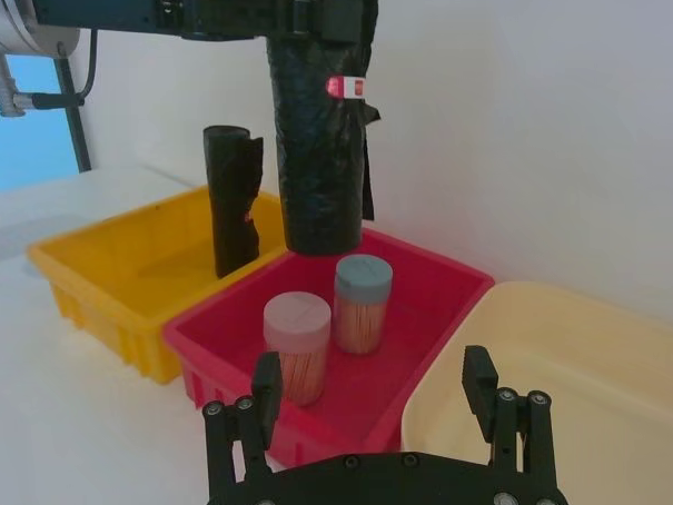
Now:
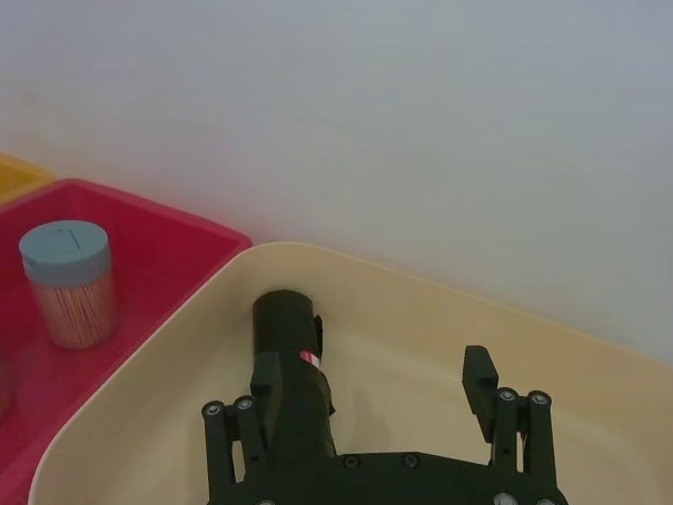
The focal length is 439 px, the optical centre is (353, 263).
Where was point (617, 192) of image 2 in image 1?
out of view
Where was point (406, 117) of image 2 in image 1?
[646, 175]
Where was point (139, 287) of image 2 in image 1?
[389, 312]
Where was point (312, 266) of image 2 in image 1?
[544, 303]
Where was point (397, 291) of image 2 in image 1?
[629, 332]
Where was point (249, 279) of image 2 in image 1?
[491, 311]
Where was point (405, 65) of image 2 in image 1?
[649, 131]
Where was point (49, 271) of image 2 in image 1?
[357, 291]
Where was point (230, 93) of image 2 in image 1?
[474, 158]
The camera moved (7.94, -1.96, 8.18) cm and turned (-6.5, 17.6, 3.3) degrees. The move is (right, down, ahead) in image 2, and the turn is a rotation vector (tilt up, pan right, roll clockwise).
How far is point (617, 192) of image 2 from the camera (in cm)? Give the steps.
Match in image 1: out of view, so can't triangulate
Depth ~ 29.0 cm
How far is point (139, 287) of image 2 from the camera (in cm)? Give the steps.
Match in image 1: (389, 312)
Lens distortion: small
Corrected for the turn = (389, 312) rotated by (6.5, -17.6, -3.3) degrees = (254, 264)
Disparity in x = 254 - 139 = 115 px
Pixels from centre = 254 - 353 = -99 px
Depth = (focal length * move right - pixels from centre * move ahead) / disparity = (439 * 7.94 - (-99) * 8.18) / 115 = (3485.66 - (-809.82)) / 115 = 4295.48 / 115 = 37.4 cm
